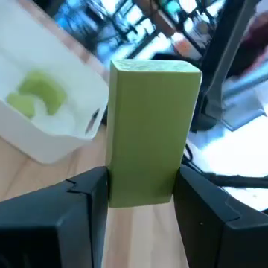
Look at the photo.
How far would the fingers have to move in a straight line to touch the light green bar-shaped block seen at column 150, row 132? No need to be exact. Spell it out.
three centimetres
